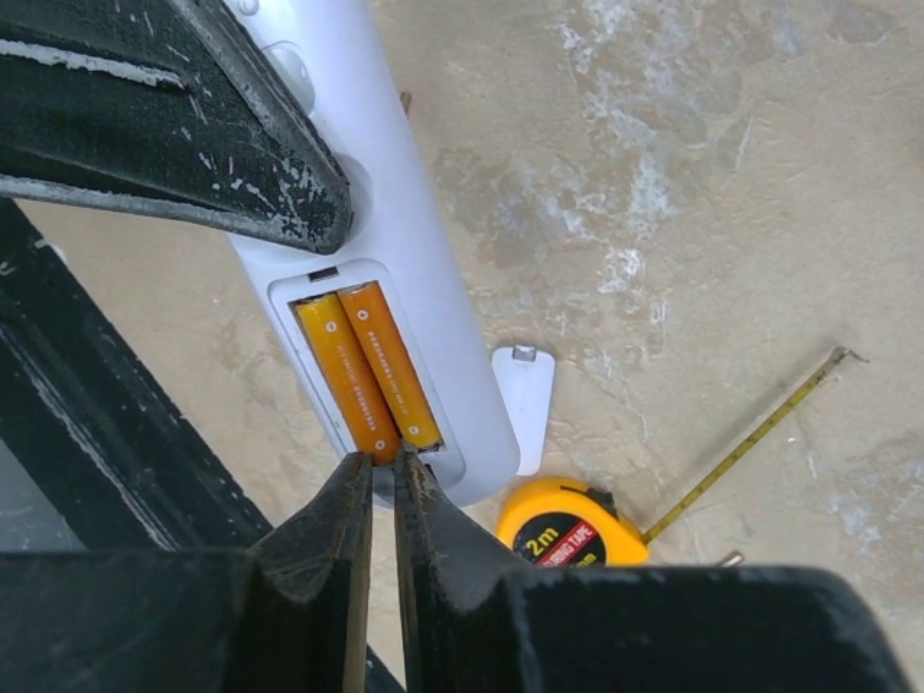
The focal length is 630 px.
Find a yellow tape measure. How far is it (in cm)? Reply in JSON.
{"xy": [565, 527], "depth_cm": 27.1}
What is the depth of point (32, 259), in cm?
33.3
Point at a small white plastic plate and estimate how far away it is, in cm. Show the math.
Position in the image: (521, 364)
Edge pixels: (519, 345), (543, 448)
Apparent size = √((543 − 519)² + (448 − 345)²) = 106 px
True size ≈ 4.9 cm
Depth = focal length × true size ÷ apparent size = 630 × 4.9 ÷ 106 = 29.1 cm
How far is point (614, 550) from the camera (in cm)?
26.8
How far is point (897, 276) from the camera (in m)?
0.238
